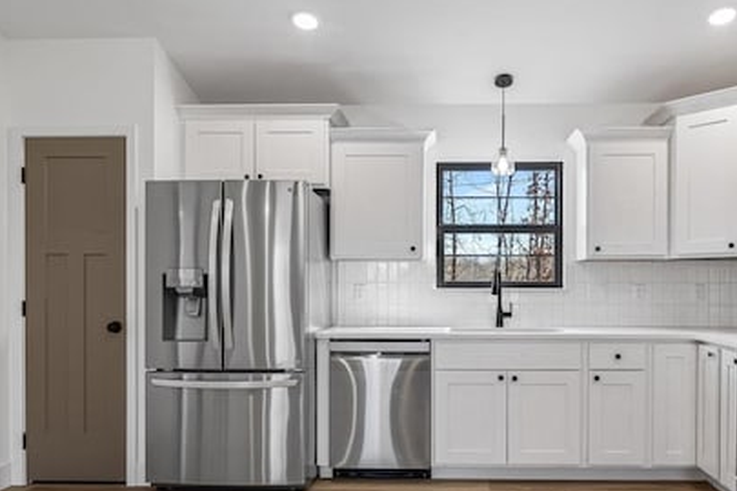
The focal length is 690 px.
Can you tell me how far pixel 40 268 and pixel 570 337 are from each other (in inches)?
124

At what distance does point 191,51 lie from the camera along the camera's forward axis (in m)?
4.40

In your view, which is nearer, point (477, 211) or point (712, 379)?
point (712, 379)

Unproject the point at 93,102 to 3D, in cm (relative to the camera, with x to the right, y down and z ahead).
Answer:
(-160, -83, 425)

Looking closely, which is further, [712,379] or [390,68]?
[390,68]

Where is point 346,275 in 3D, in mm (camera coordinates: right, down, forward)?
(-147, 213, 4825)

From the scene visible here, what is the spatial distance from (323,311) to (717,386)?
234cm

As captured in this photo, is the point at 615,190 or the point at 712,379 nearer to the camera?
the point at 712,379

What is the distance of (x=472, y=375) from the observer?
13.2ft

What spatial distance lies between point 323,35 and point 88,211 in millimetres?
1723

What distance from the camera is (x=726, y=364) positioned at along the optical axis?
3.47 meters

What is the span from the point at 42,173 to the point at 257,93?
1444 millimetres

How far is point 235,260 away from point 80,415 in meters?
1.34

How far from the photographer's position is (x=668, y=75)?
4371 millimetres

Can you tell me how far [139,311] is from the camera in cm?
414

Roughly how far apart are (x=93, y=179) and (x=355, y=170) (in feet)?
5.07

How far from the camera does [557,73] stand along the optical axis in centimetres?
441

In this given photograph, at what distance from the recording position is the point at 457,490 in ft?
12.6

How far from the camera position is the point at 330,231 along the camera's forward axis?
14.7 ft

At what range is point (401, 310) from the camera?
4.77 meters

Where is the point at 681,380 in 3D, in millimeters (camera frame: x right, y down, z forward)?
(1833, 792, 3886)
